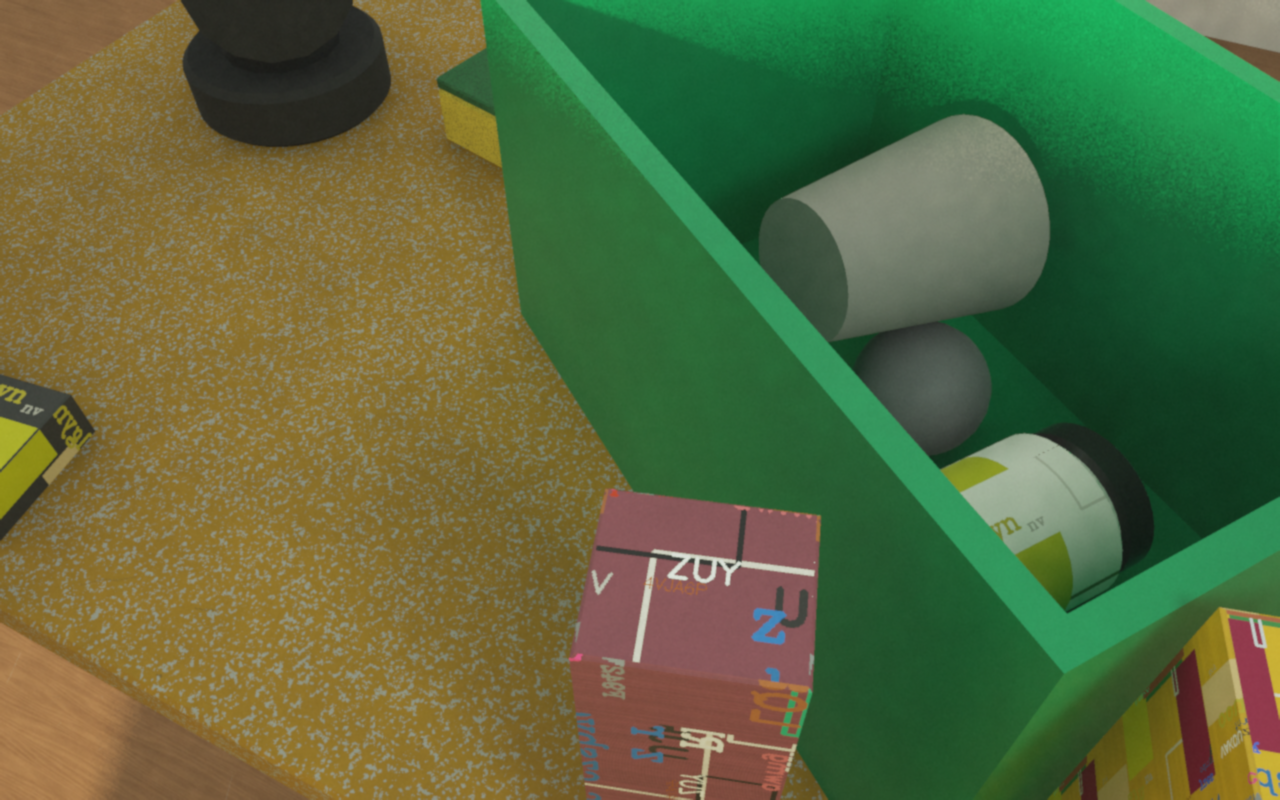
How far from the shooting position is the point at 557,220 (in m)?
0.384

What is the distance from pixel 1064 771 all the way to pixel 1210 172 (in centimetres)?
20.4

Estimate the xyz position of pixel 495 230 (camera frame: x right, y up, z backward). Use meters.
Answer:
(-0.076, 0.089, -0.535)

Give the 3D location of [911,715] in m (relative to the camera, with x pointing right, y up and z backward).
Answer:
(0.070, -0.081, -0.262)

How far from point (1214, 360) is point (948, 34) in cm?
17.4

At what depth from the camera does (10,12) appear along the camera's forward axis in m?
2.470

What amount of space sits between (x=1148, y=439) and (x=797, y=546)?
0.279m

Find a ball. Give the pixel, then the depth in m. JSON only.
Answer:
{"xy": [928, 382], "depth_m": 0.395}

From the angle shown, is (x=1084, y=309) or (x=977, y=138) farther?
(x=1084, y=309)

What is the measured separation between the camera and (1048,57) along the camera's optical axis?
39.0 cm

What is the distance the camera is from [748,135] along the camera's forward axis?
1.546 ft

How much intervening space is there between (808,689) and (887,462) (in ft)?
0.209

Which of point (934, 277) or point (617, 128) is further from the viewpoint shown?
point (934, 277)

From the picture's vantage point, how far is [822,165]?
0.511m

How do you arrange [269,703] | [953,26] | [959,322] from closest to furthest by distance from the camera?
[269,703]
[953,26]
[959,322]

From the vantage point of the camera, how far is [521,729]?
36.2cm

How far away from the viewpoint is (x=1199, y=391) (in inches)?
15.07

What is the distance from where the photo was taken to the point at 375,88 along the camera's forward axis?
0.591 m
